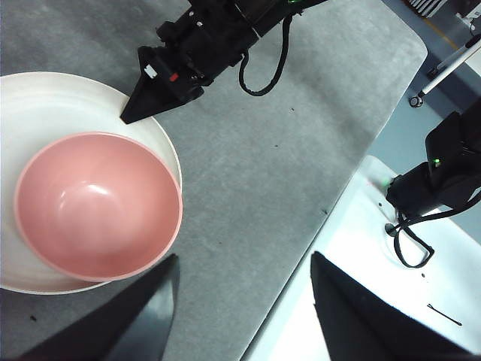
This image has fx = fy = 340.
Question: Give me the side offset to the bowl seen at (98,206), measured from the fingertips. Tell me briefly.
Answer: Best guess: 132 millimeters left.

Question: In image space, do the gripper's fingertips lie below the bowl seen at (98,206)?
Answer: Yes.

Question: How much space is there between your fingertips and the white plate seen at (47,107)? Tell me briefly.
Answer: About 282 millimeters straight-line.

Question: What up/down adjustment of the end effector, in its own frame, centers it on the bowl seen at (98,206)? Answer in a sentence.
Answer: Go 56 millimeters down.

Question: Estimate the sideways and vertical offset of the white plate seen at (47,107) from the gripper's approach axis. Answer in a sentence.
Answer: Go 183 millimeters left and 24 millimeters up.

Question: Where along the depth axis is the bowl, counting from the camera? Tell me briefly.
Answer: 303 millimeters.

